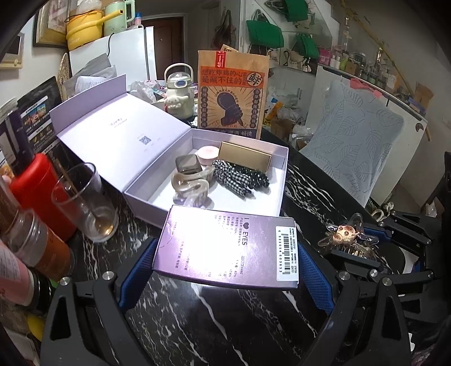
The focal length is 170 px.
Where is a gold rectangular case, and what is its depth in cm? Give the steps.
Position in the image: (244, 156)
Endpoints: (219, 150), (270, 164)
Apparent span = √((270 − 219)² + (164 − 150)²) = 53 px
Physical span ≈ 10.0 cm
Depth = focal length × physical span / apparent span = 170 × 10.0 / 53 = 32.1 cm
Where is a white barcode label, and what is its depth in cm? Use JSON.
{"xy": [287, 254], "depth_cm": 9.7}
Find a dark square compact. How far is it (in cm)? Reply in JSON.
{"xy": [187, 165], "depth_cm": 30.8}
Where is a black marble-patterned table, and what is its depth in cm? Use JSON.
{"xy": [214, 315], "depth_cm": 17.0}
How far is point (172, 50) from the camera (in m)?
2.643
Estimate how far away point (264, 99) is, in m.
0.342
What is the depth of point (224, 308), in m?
0.177
